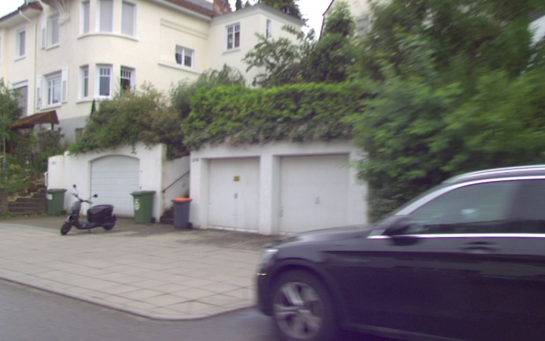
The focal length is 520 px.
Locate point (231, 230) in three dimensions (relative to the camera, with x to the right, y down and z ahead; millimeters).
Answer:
(-1211, 1687, 15038)

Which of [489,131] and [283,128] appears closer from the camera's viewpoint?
[489,131]

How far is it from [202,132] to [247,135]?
76.4 inches

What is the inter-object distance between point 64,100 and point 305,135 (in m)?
17.2

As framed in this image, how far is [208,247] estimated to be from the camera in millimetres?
11076

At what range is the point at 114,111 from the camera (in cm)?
1865

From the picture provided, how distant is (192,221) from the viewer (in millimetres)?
15906

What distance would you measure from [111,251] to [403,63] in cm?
708

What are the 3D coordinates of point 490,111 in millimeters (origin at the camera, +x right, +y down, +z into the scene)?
(3026, -791, 7310)

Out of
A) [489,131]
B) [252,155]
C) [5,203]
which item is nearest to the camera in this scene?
[489,131]

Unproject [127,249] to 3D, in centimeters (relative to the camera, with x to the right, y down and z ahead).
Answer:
(-307, 162, 1082)

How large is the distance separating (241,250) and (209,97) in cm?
656

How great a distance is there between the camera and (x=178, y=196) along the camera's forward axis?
17.7m

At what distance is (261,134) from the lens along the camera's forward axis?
45.8 feet

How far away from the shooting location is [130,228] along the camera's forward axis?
50.6 feet

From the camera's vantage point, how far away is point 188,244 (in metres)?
11.7

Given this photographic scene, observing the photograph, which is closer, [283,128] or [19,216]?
[283,128]

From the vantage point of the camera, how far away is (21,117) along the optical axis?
81.1 feet

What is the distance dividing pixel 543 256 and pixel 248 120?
11721mm

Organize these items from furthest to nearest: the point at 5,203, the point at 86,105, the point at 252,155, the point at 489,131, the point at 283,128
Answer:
the point at 86,105 > the point at 5,203 > the point at 252,155 > the point at 283,128 > the point at 489,131

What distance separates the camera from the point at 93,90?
24.4 metres

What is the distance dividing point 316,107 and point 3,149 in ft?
58.1
